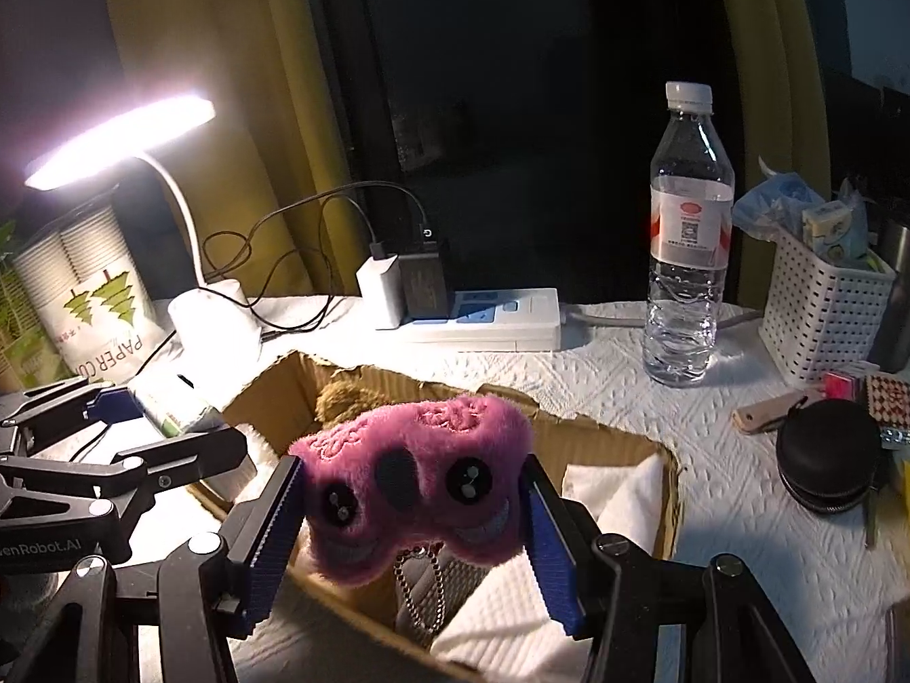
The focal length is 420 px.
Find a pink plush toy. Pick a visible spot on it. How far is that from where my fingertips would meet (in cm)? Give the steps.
Where the fingertips would meet: at (411, 467), depth ≈ 12.9 cm
Pink plush toy: at (400, 476), depth ≈ 10.9 cm
Forward = object depth − fingertip depth = 10.9 − 12.9 = -2.0 cm
Right of the fingertips ≈ -0.3 cm
Down from the fingertips ≈ -0.3 cm
Total distance = √(forward² + right² + down²) = √((-2.0)² + (-0.3)² + (-0.3)²) = 2.0 cm
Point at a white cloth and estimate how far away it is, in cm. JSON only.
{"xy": [502, 632], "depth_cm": 13.5}
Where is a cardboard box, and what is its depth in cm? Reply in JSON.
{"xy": [276, 402], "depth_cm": 29.3}
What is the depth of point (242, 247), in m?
0.545
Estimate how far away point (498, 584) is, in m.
0.158
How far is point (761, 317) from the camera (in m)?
0.317
